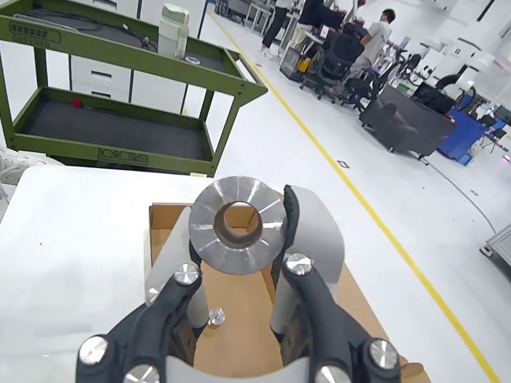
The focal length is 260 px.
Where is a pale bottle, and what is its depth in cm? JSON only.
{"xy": [173, 30], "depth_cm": 71.1}
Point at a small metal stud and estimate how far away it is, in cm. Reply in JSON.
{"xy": [216, 315], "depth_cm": 37.2}
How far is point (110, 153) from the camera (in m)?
0.82
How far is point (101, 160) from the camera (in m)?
0.82
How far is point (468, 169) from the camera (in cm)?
481.8
